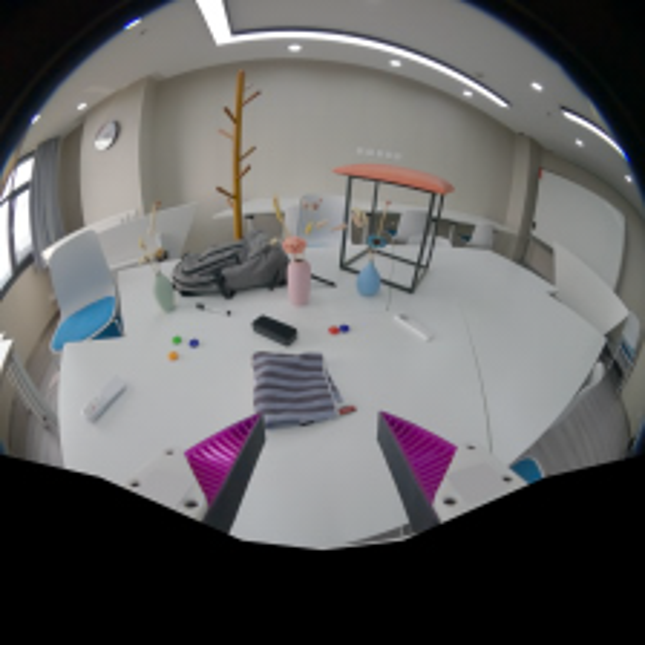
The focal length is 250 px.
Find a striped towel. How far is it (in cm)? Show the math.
Pixel: (289, 387)
Endpoints: (254, 390), (335, 390)
Span in pixels = 335 - 254 = 81 px
Actual span ≈ 17.6 cm
Distance = focal length · actual span / span in pixels = 250 · 17.6 / 81 = 54.3 cm
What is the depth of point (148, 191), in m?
1.951
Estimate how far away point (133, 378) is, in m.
0.520
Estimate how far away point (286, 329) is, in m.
0.687
